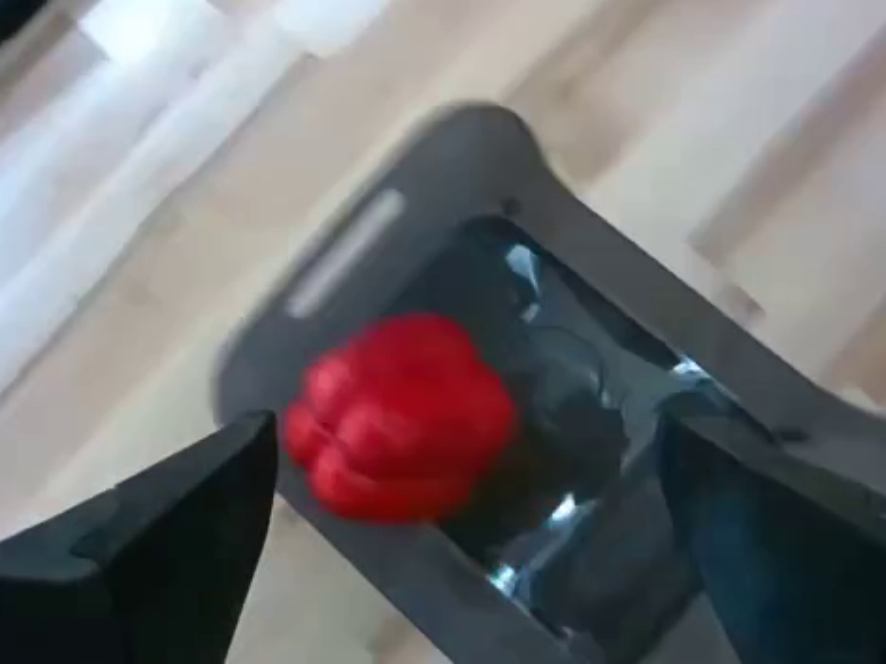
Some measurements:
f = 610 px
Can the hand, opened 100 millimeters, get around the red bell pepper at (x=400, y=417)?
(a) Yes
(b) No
(a)
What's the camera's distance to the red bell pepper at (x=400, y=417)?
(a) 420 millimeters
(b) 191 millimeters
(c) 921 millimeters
(b)
